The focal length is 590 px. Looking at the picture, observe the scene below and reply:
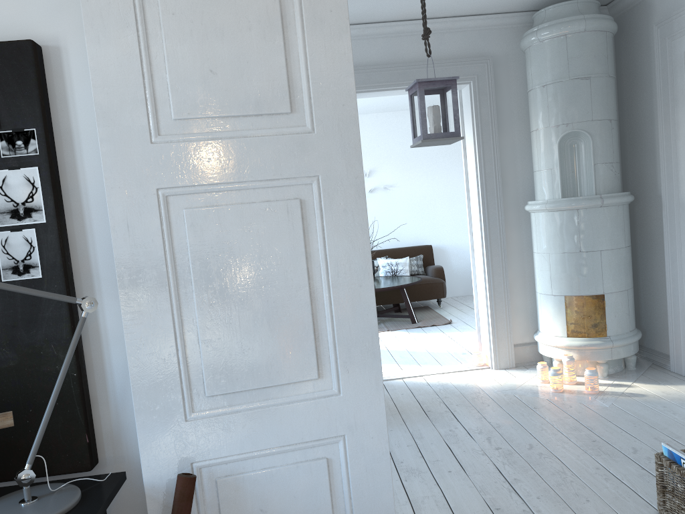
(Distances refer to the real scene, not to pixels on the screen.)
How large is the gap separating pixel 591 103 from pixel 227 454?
3755 millimetres

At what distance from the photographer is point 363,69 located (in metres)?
4.59

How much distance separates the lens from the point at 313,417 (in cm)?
163

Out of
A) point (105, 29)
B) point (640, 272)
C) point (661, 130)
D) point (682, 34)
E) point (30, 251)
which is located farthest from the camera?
point (640, 272)

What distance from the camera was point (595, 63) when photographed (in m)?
4.21

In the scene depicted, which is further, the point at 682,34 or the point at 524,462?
the point at 682,34

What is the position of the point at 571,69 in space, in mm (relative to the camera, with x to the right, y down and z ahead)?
(1630, -1412, 4219)

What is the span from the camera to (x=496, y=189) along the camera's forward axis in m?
4.75

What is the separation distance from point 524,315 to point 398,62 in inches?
90.0

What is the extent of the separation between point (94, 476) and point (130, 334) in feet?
1.31

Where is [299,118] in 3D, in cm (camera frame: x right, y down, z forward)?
(-11, -40, 157)

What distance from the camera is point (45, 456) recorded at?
63.9 inches

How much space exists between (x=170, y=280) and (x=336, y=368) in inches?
19.8

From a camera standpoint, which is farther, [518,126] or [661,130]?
[518,126]

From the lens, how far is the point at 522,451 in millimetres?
3251

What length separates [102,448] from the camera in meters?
1.69

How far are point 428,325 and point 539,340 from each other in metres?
2.39

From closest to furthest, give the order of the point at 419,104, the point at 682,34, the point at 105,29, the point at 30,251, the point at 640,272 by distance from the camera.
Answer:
the point at 105,29, the point at 30,251, the point at 419,104, the point at 682,34, the point at 640,272

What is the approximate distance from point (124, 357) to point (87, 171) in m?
0.53

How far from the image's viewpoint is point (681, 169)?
405 cm

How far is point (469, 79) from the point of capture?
4670 millimetres

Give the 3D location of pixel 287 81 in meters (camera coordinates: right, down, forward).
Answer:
(-0.14, -0.49, 1.55)
